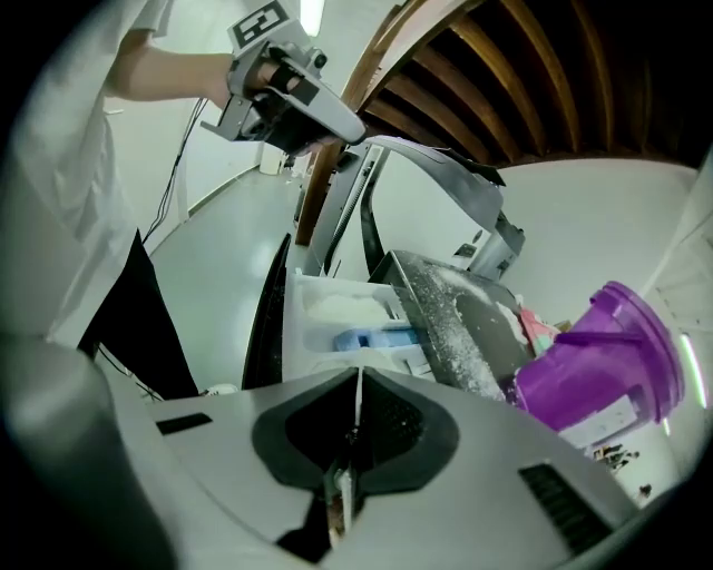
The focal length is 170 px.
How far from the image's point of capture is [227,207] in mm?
1768

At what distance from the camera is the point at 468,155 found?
3.777ft

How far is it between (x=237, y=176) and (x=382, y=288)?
3.91 metres

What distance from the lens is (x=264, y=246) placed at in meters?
1.52

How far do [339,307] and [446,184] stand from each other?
1.331ft

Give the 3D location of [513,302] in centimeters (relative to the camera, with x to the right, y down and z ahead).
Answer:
(44.5, 5.1, 39.1)

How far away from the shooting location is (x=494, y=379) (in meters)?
0.14

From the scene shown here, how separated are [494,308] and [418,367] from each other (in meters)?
0.21

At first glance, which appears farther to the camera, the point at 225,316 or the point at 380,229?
the point at 225,316

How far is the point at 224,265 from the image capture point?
1.17 metres

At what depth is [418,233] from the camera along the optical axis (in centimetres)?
44.7

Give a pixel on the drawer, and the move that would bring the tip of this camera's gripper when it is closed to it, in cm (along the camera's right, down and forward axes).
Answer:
[312, 335], offset (-4.2, -0.1, 5.7)

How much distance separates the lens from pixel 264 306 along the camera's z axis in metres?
0.12

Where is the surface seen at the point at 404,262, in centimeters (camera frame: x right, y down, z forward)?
(6.5, -3.3, 24.1)

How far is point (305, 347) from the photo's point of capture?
15.0cm

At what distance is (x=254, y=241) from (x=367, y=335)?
1.80 m

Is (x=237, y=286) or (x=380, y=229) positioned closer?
(x=380, y=229)

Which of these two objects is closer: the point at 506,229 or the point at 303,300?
the point at 303,300

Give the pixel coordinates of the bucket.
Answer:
(596, 362)
